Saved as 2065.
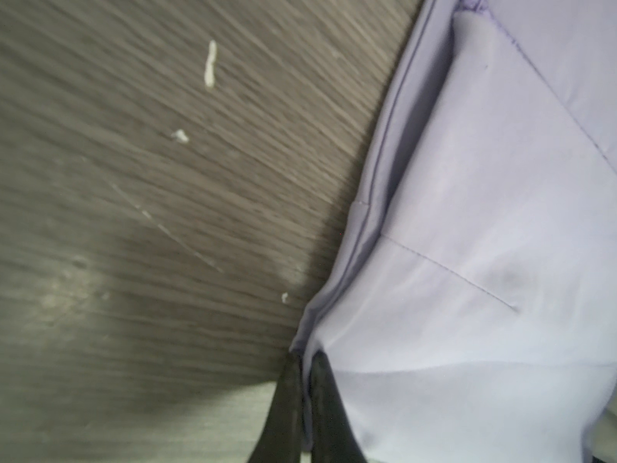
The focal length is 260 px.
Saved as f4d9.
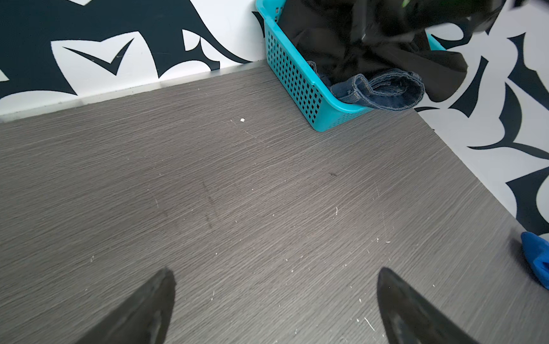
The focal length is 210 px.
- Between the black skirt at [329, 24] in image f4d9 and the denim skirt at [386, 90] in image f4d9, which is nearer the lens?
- the denim skirt
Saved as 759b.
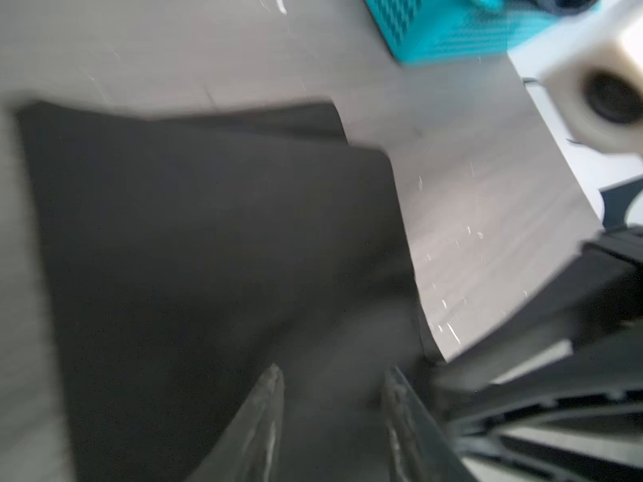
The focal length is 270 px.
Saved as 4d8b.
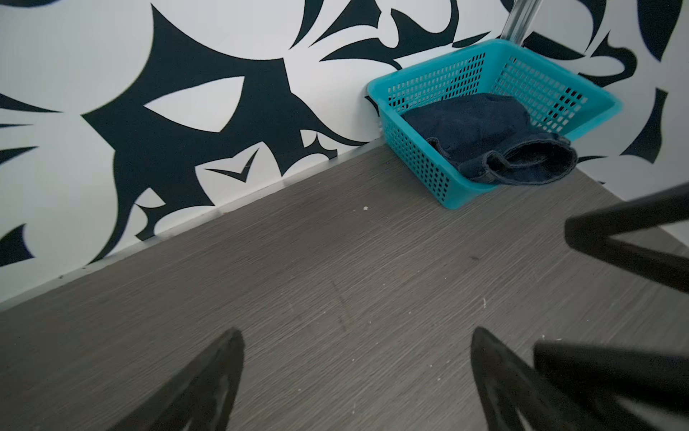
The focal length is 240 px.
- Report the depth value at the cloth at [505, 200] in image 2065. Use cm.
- approximately 9.8 centimeters
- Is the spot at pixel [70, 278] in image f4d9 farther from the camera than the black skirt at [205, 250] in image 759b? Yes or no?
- yes
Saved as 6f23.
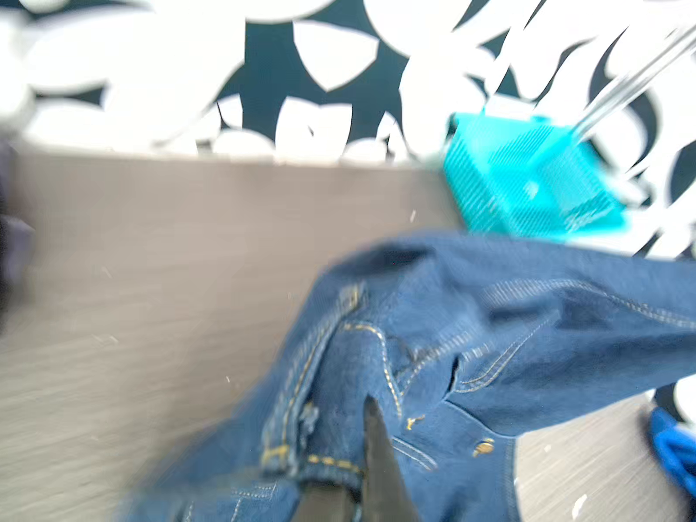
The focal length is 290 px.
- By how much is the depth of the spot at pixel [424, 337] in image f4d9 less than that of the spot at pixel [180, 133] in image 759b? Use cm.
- 11.4 centimeters
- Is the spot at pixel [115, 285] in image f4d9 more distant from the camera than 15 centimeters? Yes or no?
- yes
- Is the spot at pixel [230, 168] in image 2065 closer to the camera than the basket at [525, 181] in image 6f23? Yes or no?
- yes
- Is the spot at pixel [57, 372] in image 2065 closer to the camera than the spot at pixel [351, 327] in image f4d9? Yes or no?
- yes
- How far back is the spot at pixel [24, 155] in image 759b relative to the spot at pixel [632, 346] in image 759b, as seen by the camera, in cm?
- approximately 8.0 centimeters
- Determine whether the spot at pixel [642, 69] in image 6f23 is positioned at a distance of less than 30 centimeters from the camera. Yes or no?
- no
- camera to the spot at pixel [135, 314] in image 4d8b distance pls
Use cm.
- approximately 31.9 centimeters
